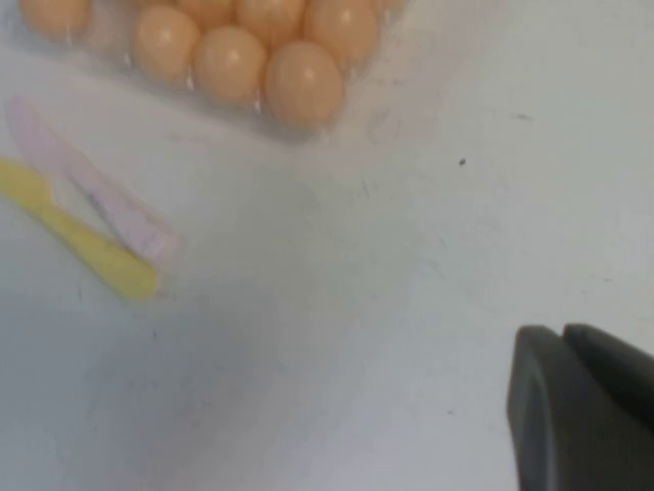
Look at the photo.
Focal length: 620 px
| measured depth of the point at (x=272, y=350) (millimeters) | 333 |
| measured depth of the point at (x=205, y=232) (millimeters) | 370 |
| measured depth of the point at (x=263, y=17) (millimeters) | 376 |
| measured depth of the point at (x=146, y=292) (millimeters) | 354 |
| measured depth of the point at (x=404, y=373) (millimeters) | 317 |
| measured depth of the point at (x=636, y=110) (millimeters) | 358 |
| the point at (x=428, y=276) depth (from camera) (millimeters) | 336 |
